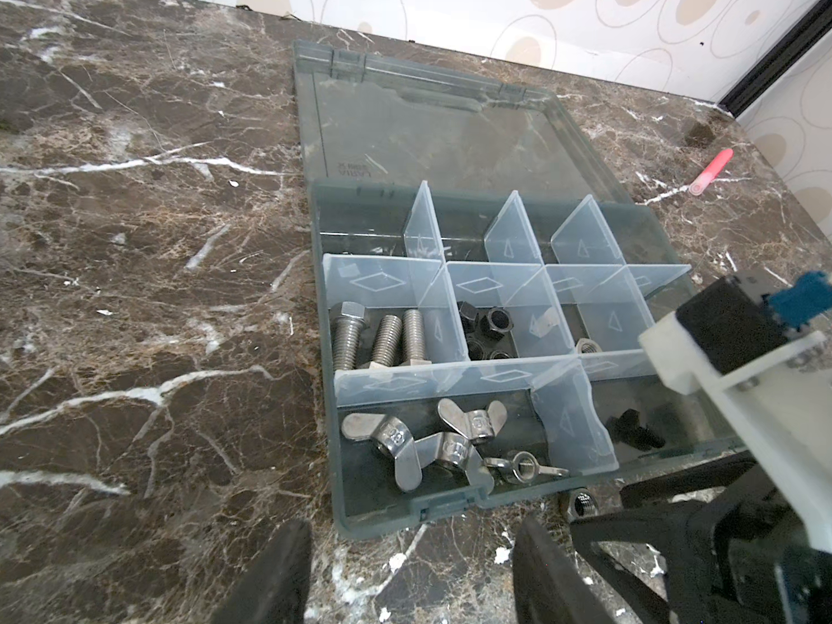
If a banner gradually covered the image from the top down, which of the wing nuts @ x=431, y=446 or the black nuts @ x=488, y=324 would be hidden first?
The black nuts
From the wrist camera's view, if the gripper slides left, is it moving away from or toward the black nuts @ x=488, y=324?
Away from
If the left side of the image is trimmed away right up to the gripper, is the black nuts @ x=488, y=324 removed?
No
